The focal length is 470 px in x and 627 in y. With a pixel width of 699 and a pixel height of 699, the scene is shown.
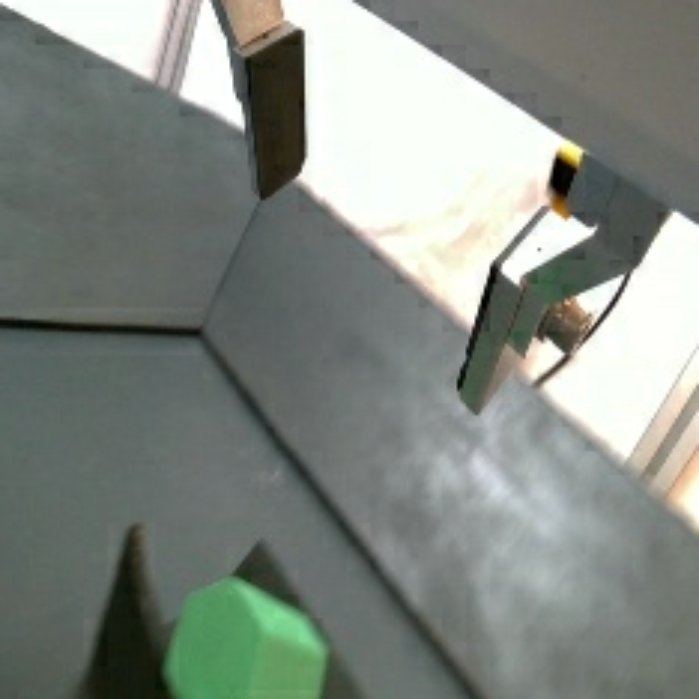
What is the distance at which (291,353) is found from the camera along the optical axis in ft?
1.627

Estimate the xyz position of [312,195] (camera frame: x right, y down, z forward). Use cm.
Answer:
(-5.0, -15.2, 61.9)

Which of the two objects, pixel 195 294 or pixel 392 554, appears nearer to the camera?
pixel 392 554

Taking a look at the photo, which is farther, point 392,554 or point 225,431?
point 225,431

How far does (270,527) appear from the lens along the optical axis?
0.370m

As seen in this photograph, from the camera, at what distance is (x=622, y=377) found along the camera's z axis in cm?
49.7

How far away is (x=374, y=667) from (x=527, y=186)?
1.365 feet

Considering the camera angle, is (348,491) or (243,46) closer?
(243,46)

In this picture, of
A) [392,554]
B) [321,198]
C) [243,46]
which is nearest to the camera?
[243,46]

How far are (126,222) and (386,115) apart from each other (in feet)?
1.144

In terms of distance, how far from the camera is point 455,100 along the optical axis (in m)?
0.574

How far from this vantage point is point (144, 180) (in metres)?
0.484

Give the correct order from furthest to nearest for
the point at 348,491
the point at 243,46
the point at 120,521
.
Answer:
the point at 348,491 → the point at 120,521 → the point at 243,46

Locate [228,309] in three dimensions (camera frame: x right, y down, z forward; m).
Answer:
(-0.139, -0.035, 0.536)

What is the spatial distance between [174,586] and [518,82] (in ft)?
0.950

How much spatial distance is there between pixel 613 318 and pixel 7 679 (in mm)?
546

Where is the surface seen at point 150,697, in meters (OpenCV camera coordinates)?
(-0.083, 0.109, 0.190)

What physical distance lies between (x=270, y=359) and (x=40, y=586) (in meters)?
0.280

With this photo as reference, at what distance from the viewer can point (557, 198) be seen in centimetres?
49.1

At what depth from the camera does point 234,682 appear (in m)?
0.169

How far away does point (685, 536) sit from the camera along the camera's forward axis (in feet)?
1.244

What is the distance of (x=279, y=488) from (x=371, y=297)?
196mm

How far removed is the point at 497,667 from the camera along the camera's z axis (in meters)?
0.349
